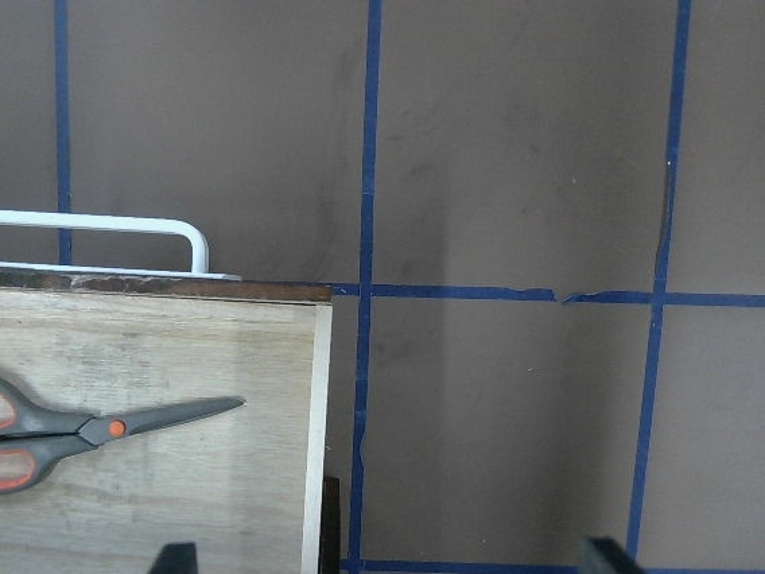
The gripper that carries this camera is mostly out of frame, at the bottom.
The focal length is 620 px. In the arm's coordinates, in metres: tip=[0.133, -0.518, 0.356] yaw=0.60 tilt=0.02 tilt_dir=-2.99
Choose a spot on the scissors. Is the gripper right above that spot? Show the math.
Scissors: at (20, 438)
Going straight down, the gripper lands at: (361, 358)
Offset right in the image ≈ -0.216 m
Offset up in the image ≈ -0.029 m
Image right, in the arm's axes = (cos(yaw), sin(yaw)) = (cos(0.60), sin(0.60)) = (0.825, 0.565)
Image up, in the arm's axes = (-sin(yaw), cos(yaw)) = (-0.565, 0.825)
Move = offset right × image right + offset up × image up = -0.216 × (0.825, 0.565) + (-0.029) × (-0.565, 0.825) = (-0.162, -0.146) m
Goal = tip + move = (0.133, -0.518) + (-0.162, -0.146) = (-0.029, -0.664) m
Distance to move = √((-0.162)² + (-0.146)²) = 0.218 m
Lined up (within 0.02 m)? 0.218 ≥ 0.02, so no
